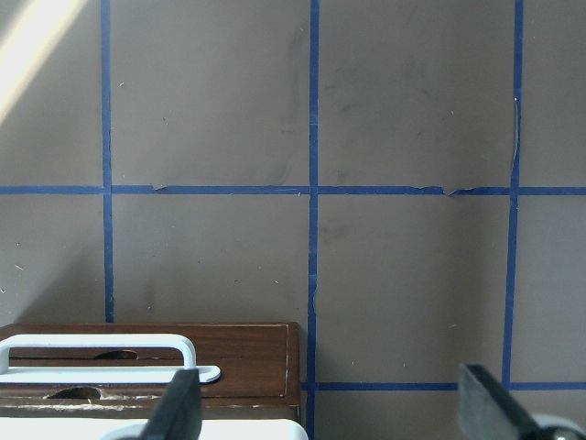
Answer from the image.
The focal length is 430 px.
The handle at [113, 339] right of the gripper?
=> No.
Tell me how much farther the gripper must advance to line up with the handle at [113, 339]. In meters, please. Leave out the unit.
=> 0.183
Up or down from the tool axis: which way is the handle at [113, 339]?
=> down
